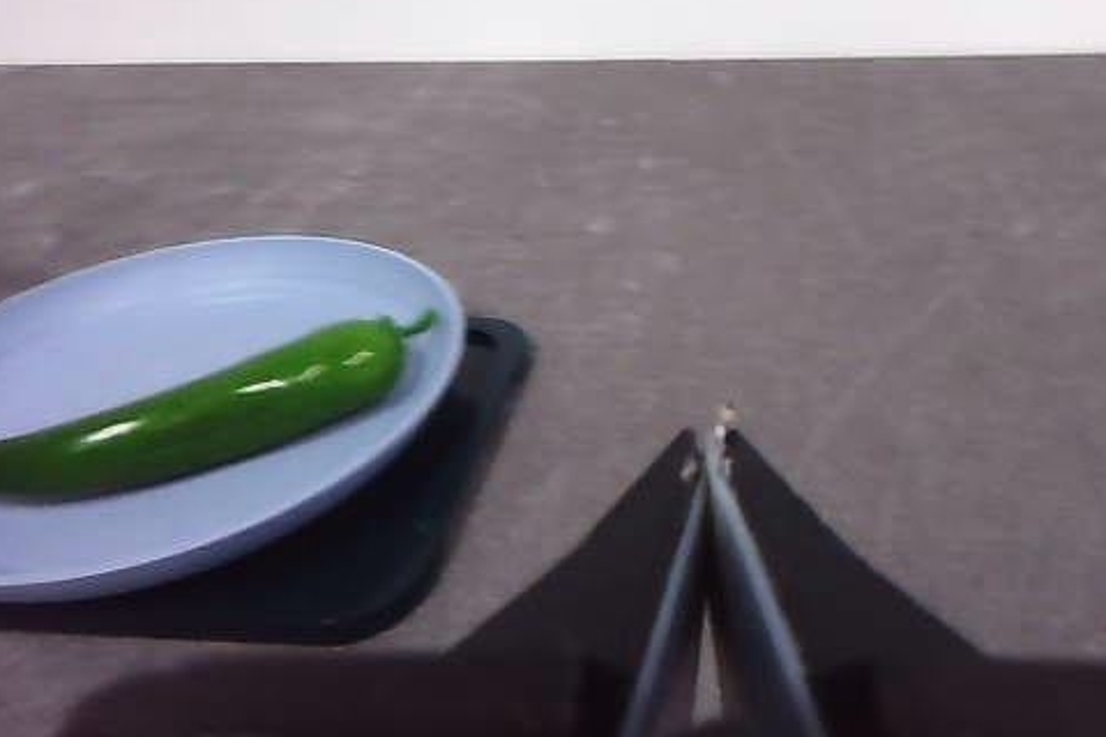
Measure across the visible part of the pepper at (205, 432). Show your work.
True size ~ 2.9 cm
Edge pixels: (189, 383), (216, 466)
Apparent size = sqrt((216 - 189)**2 + (466 - 383)**2) = 87 px
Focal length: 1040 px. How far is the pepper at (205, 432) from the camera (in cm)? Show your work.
Distance from the camera = focal length * true size / apparent size = 1040 * 2.9 / 87 = 34.7 cm
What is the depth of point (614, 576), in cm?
9.1
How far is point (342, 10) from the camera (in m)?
0.743
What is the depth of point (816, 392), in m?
0.390
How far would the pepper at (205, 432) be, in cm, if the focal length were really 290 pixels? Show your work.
Distance from the camera = focal length * true size / apparent size = 290 * 2.9 / 87 = 9.7 cm
